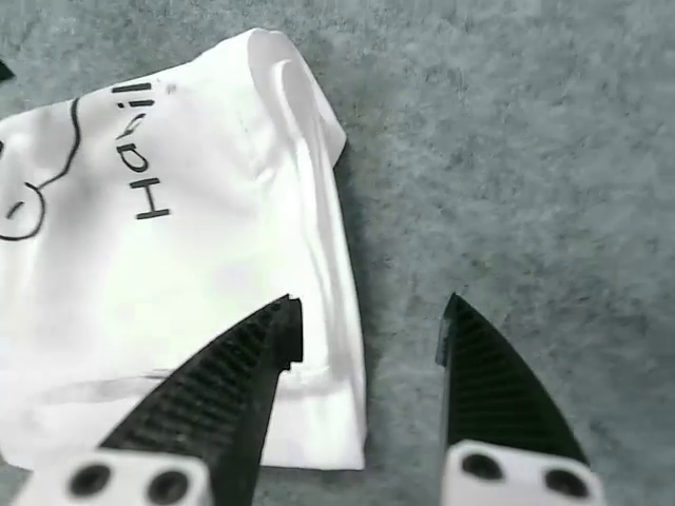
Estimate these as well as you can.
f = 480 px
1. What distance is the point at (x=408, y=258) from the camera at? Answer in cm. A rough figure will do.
19 centimetres, roughly.
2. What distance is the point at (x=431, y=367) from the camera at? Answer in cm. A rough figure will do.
18 centimetres, roughly.
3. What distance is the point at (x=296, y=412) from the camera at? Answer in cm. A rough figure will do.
18 centimetres, roughly.
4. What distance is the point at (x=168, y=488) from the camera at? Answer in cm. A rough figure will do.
7 centimetres, roughly.
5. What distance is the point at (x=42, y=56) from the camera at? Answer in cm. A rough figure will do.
27 centimetres, roughly.
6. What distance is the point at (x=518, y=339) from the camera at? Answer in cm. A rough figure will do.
17 centimetres, roughly.
